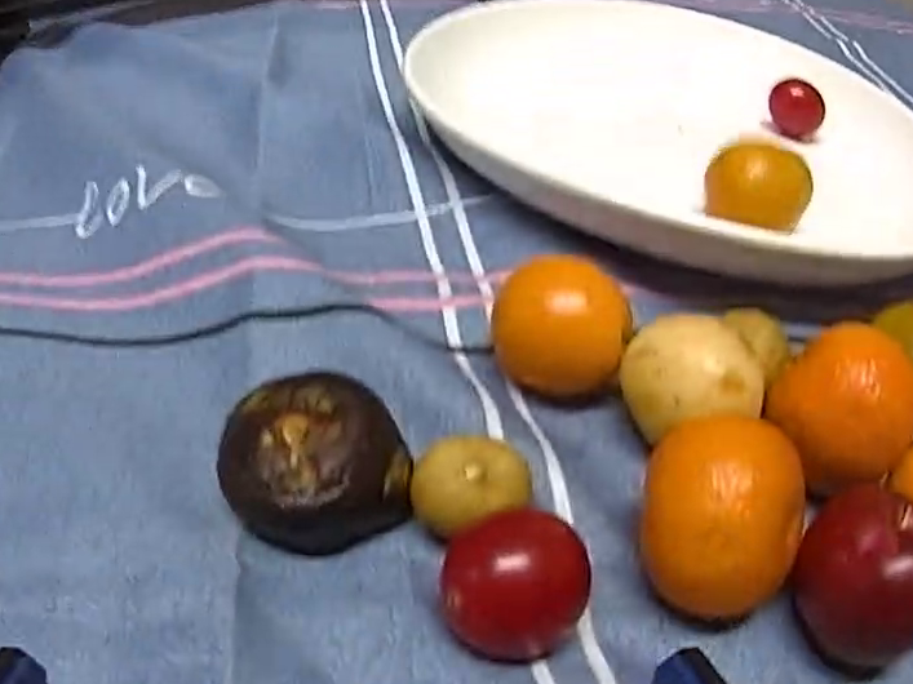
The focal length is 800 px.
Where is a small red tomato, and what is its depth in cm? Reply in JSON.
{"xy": [514, 578], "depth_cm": 14.9}
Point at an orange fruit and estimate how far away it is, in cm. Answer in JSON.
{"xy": [722, 502], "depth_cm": 14.5}
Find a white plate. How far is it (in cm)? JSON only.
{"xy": [586, 106], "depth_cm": 33.3}
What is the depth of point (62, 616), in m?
0.17
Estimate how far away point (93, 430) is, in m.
0.21
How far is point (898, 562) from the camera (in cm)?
13.3
